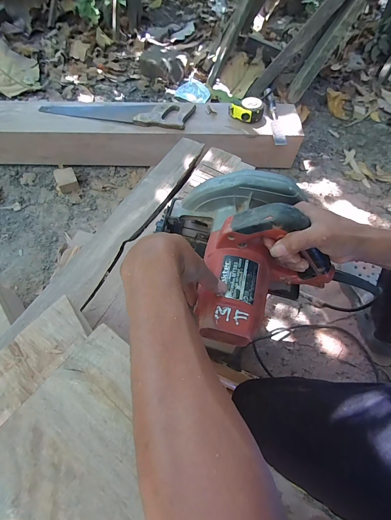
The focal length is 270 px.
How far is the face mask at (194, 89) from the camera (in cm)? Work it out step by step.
Opposite edges: (175, 91), (210, 98)
Real size ≈ 16.0 cm
Size in pixels = √((210 − 175)² + (98 − 91)²) = 36 px
Distance = focal length × real size / size in pixels = 270 × 16.0 / 36 = 120.0 cm
